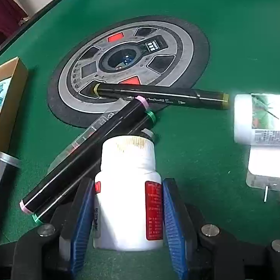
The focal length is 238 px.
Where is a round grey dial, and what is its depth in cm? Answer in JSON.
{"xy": [127, 58], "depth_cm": 30.2}
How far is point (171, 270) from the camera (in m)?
0.138
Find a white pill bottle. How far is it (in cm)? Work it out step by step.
Location: (127, 181)
Endpoints: (96, 193), (161, 193)
Apparent size = 161 - 96 = 65 px
Real size ≈ 3.1 cm
Depth = focal length * real size / apparent size = 238 * 3.1 / 65 = 11.4 cm
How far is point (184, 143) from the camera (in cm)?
19.8
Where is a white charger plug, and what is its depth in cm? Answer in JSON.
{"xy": [279, 170], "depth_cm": 13.1}
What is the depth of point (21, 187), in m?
0.229
